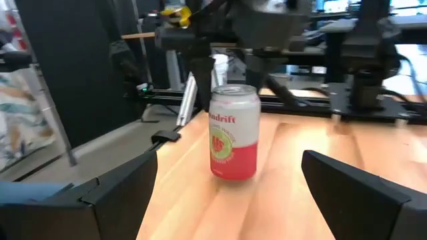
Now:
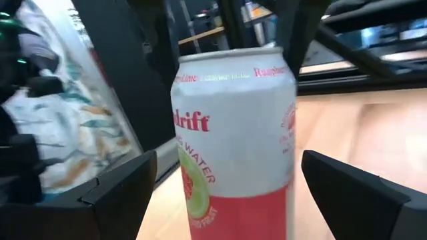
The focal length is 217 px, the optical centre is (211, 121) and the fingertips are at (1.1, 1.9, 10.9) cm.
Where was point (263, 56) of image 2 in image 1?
[250, 94]
